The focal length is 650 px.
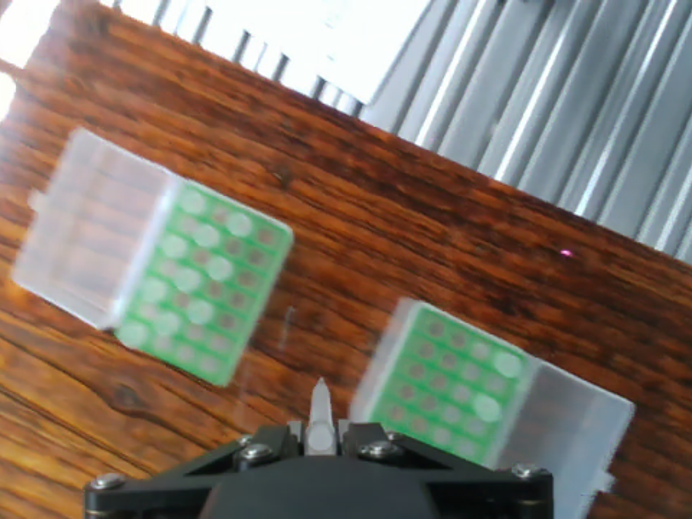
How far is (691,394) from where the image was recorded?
2.012 ft

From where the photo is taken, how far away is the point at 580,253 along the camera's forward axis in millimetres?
609

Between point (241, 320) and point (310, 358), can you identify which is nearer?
point (241, 320)

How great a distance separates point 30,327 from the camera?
0.596 m

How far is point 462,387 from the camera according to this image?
472mm

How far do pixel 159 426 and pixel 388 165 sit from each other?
0.321 metres

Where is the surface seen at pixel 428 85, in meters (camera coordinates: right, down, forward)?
(0.077, -0.161, 0.603)

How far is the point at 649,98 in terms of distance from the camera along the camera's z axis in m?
0.612

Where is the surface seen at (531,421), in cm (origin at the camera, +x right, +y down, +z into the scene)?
(17.0, 14.9, 60.5)

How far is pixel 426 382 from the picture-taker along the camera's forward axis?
473 mm

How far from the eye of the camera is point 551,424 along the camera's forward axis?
1.988 feet

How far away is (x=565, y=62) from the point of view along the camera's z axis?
0.608 m

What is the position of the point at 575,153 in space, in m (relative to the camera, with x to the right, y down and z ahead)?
(0.213, -0.098, 0.611)

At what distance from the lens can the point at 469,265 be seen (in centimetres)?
60.6

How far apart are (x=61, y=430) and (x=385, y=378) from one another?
0.323m

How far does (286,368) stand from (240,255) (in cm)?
17.4

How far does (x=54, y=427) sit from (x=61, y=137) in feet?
0.873

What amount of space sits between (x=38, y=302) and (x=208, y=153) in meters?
0.207

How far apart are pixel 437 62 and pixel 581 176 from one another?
6.71 inches

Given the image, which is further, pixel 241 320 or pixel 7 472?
pixel 7 472

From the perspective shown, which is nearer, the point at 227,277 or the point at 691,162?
the point at 227,277
